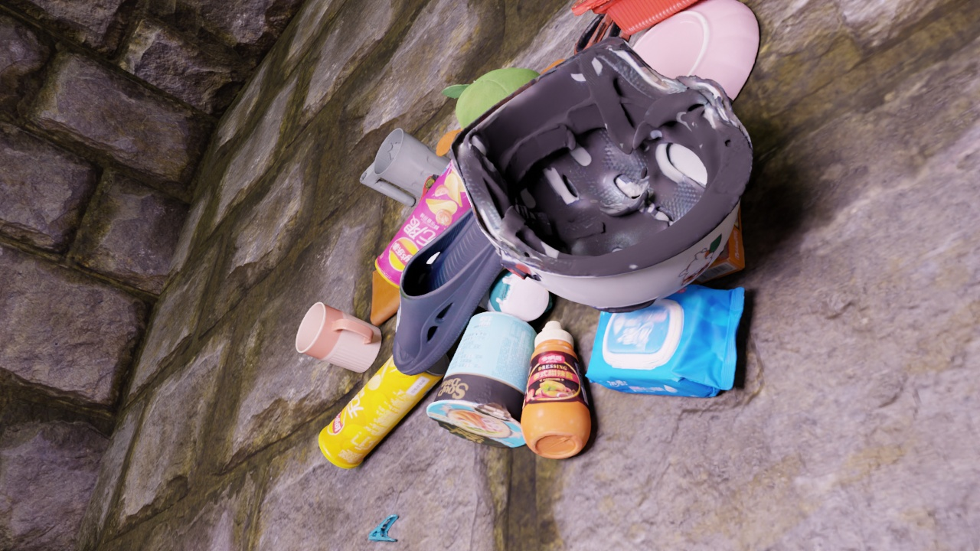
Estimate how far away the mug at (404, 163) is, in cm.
115.0
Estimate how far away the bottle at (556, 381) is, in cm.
70.5
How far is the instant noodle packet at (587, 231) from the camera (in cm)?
77.1
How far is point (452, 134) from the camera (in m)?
0.94
